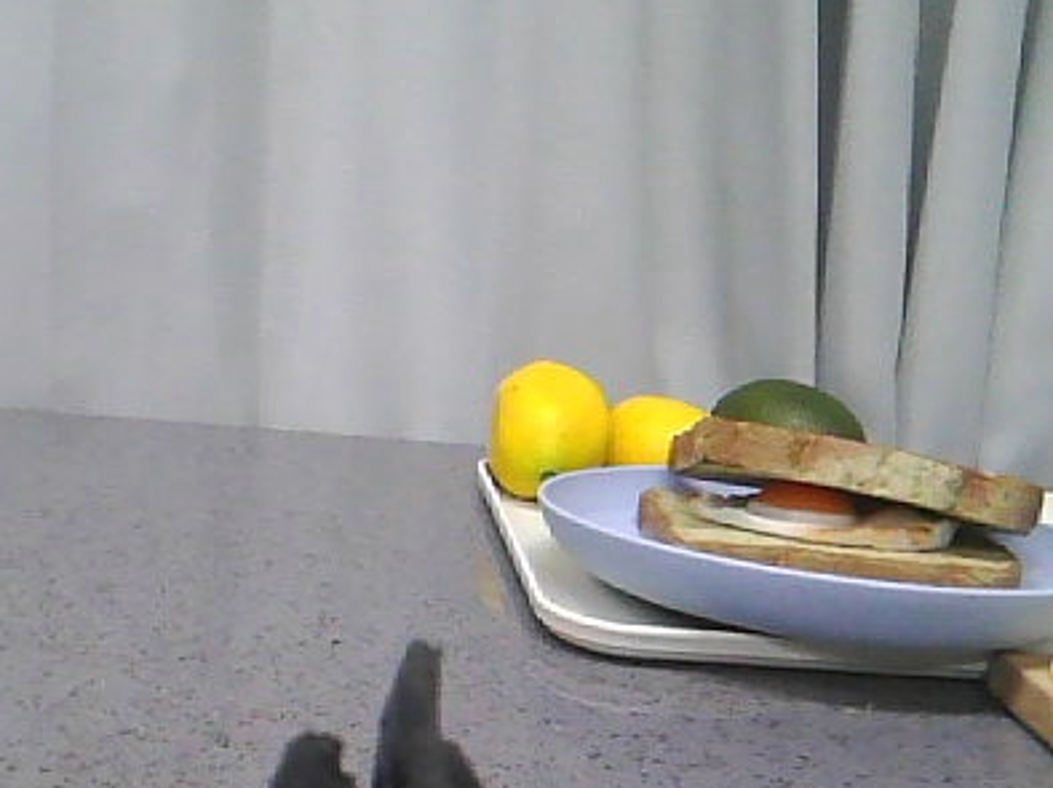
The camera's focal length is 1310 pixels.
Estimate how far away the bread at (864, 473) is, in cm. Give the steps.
Physical span ≈ 14.0 cm
Endpoints: (675, 440), (1041, 504)
Span in the image = sqrt((1041 - 675)^2 + (504 - 440)^2) = 372 px
Distance = focal length * physical span / span in the image = 1310 * 14.0 / 372 = 49.3 cm
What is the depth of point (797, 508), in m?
0.521
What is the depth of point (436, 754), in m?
0.113
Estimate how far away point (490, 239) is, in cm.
76.0
